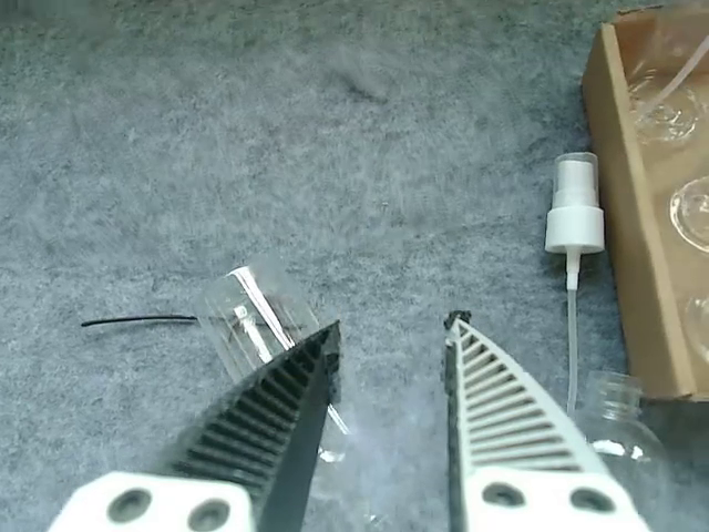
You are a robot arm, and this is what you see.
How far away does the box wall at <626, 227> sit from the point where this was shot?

Somewhere near 194 mm.

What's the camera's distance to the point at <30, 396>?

Its depth is about 243 mm.

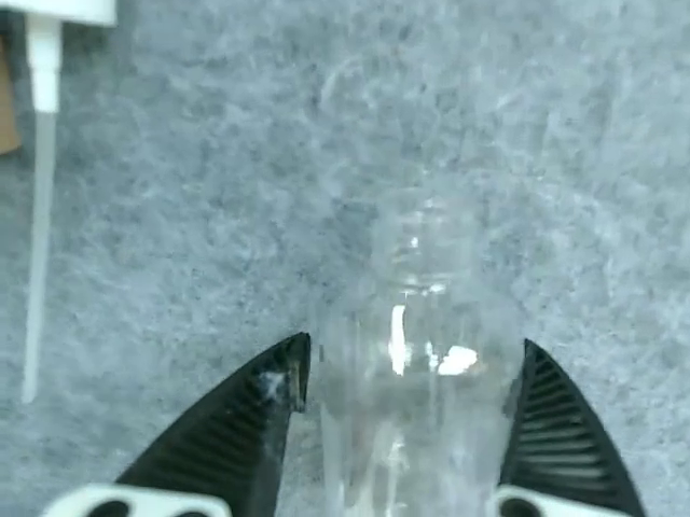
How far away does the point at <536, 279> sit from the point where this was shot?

Somewhere near 115 mm.

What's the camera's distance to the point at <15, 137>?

Its depth is about 106 mm.

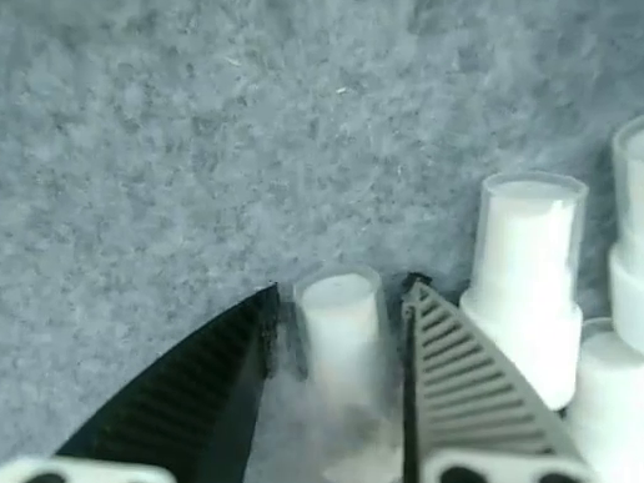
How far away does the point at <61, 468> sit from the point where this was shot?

Somewhere near 76 mm.

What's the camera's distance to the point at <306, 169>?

Its depth is about 109 mm.

